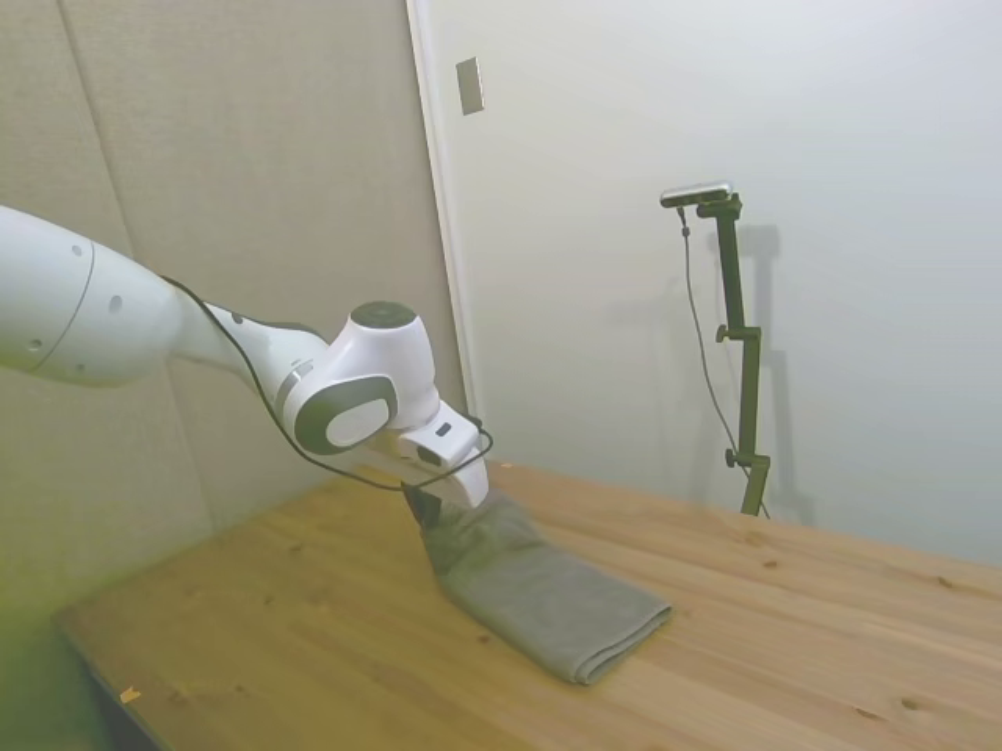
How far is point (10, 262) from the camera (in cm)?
39.4
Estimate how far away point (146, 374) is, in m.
0.489
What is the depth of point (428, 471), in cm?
75.3
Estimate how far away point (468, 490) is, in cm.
72.4
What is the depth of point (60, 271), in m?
0.415
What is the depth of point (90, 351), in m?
0.439
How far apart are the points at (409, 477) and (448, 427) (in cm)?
11.1
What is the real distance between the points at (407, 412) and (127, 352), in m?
0.296
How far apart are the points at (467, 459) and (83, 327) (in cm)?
40.9
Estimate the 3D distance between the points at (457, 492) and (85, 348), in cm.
42.2
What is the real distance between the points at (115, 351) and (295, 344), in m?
0.228
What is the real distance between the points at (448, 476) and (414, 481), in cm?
6.7
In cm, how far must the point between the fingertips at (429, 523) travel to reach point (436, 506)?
4.2
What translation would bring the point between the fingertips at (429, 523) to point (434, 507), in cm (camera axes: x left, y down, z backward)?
-1.0, -2.8, 3.0
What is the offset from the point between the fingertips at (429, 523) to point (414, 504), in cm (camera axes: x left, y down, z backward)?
1.8, -3.2, 2.8
